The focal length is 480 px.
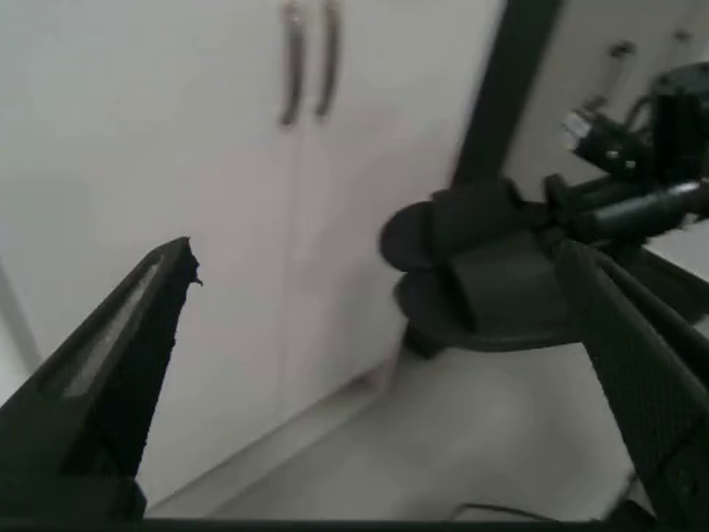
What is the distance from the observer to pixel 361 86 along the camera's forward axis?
0.354 metres

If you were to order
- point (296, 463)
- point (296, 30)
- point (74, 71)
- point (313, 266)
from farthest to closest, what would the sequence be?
point (296, 463) → point (313, 266) → point (296, 30) → point (74, 71)

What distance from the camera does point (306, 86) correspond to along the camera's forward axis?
1.039 ft

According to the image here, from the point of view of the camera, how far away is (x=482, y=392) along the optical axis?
91.2 centimetres

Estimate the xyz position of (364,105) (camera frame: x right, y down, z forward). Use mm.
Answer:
(6, -122, 366)

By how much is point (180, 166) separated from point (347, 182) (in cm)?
15.6

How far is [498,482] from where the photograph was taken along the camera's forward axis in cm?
78.4

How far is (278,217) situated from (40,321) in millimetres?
170

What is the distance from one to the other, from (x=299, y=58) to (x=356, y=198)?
145mm

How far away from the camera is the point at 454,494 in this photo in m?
0.753

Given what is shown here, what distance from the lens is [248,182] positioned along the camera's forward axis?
0.322 meters

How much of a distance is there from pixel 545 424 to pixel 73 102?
909 millimetres

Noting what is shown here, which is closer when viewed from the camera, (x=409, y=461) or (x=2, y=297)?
(x=2, y=297)

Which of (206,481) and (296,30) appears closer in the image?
(296,30)

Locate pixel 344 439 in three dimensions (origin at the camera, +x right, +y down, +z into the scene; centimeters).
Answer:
(-1.8, 28.5, 78.1)

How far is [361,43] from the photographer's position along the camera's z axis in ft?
1.093

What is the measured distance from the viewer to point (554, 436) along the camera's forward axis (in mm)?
880

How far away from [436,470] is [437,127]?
568mm

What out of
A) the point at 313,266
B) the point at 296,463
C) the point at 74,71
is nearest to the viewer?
the point at 74,71

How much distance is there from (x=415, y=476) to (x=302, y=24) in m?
0.690

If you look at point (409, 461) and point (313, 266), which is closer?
point (313, 266)

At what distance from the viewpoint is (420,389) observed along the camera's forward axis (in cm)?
88.8

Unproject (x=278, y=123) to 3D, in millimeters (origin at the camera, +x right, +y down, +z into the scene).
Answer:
(-51, -94, 315)
